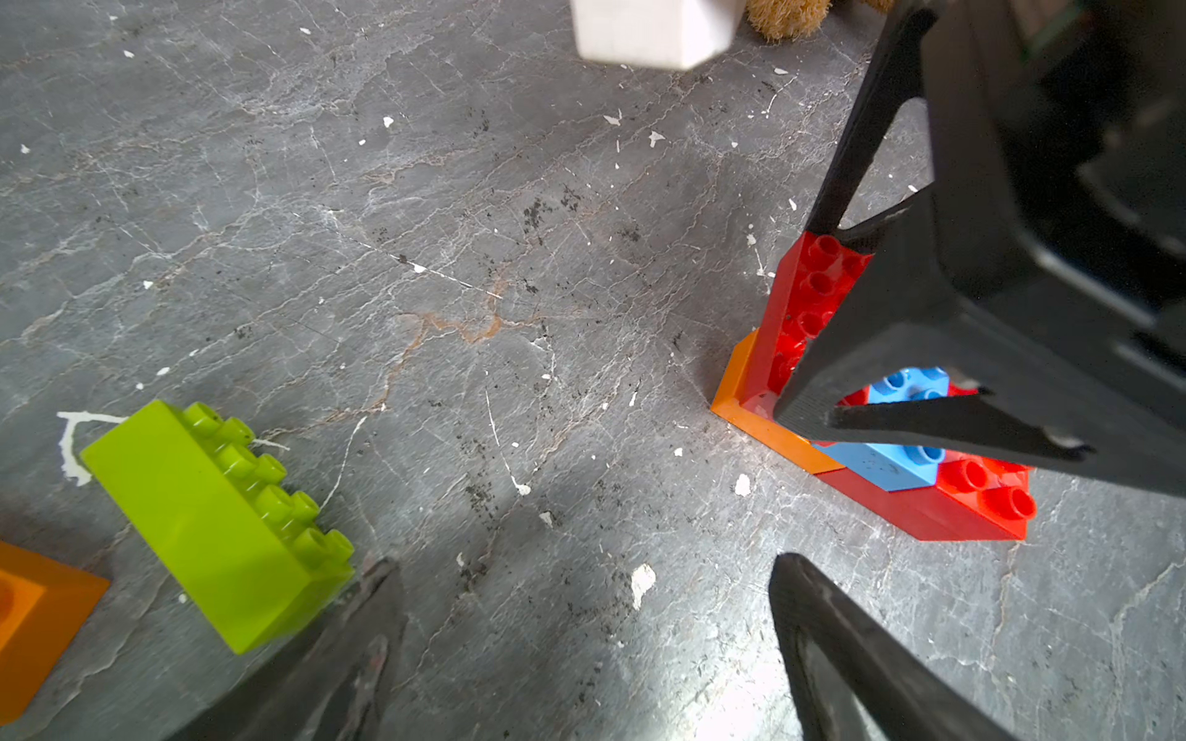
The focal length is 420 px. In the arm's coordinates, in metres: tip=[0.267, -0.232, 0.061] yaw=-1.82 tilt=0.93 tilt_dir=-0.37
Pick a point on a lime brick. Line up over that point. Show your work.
Lime brick: at (217, 520)
Where the gripper would land: (570, 581)
Offset right in the image ≈ -0.092 m
Offset up in the image ≈ 0.015 m
Image right, in the arm's axes = (cos(yaw), sin(yaw)) = (cos(-1.82), sin(-1.82)) = (-0.247, -0.969)
Image up, in the arm's axes = (-sin(yaw), cos(yaw)) = (0.969, -0.247)
Move = offset right * image right + offset up * image up = -0.092 * (-0.247, -0.969) + 0.015 * (0.969, -0.247) = (0.037, 0.085) m
Goal = tip + move = (0.267, -0.232) + (0.037, 0.085) = (0.304, -0.147) m
Distance to move = sqrt(0.037^2 + 0.085^2) = 0.093 m
Lined up before the move (within 0.02 m)? 0.093 >= 0.02, so no
